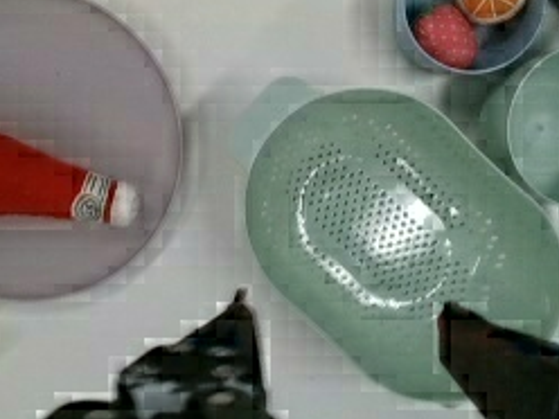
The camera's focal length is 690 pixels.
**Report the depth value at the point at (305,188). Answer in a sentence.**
From where the picture was taken, the point at (305,188) is about 55.4cm away.

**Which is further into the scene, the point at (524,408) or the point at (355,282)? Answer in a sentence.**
Ranking the point at (524,408) and the point at (355,282) by depth, the farther comes out as the point at (355,282).

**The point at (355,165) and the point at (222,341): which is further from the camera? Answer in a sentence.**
Of the two, the point at (355,165) and the point at (222,341), the farther is the point at (355,165).

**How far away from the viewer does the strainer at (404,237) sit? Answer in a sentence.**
In this image, the depth of the strainer at (404,237) is roughly 56.6cm.

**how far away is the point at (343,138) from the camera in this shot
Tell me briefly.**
The depth at the point at (343,138) is 55.3cm.

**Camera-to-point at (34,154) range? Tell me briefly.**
Measured from the camera, the point at (34,154) is 51.5cm away.

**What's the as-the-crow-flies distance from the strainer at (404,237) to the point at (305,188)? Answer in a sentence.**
A string stretched from the strainer at (404,237) to the point at (305,188) would measure 8.9cm.

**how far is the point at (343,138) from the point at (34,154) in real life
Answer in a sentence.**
The distance of the point at (34,154) from the point at (343,138) is about 23.9cm.

